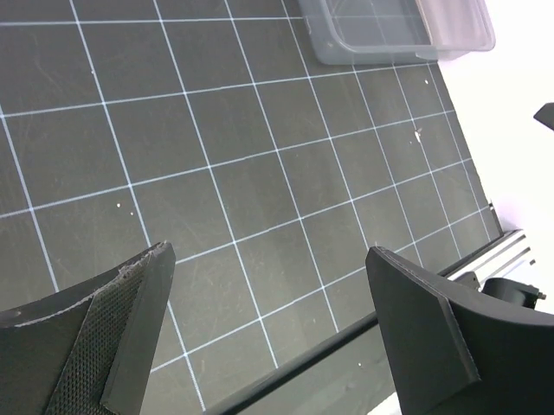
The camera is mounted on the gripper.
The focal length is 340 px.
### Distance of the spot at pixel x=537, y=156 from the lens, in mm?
about 685 mm

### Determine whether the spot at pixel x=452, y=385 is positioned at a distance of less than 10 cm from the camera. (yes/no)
yes

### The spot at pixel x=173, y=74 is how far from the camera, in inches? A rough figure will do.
about 18 in

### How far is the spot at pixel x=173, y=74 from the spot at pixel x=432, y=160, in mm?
about 495 mm

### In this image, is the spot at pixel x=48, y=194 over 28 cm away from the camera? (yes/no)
yes

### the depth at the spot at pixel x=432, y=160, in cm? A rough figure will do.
about 66 cm

